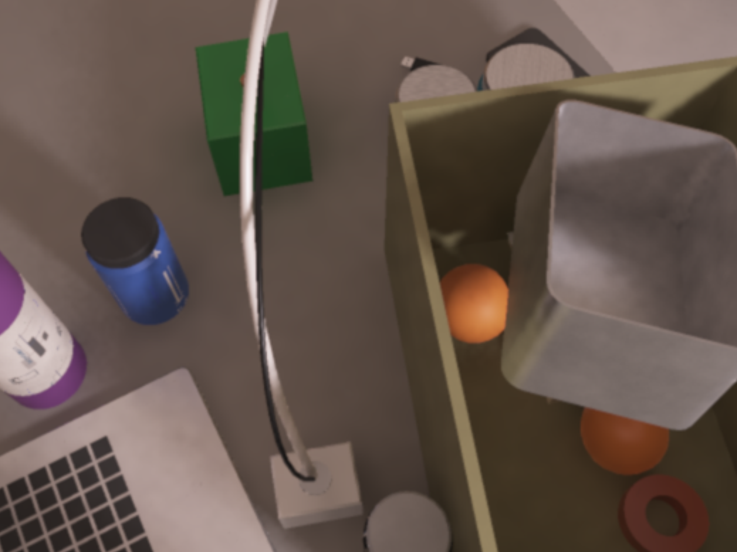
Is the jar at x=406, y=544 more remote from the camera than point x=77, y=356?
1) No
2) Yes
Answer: 1)
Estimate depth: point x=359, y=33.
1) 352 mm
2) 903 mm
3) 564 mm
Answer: 2)
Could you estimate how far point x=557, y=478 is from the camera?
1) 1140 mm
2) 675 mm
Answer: 2)
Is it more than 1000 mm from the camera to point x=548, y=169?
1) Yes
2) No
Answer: 2)
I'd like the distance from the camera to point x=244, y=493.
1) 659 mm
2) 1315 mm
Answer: 1)
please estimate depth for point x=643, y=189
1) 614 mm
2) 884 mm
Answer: 1)
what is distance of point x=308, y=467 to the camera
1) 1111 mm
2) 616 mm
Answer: 2)
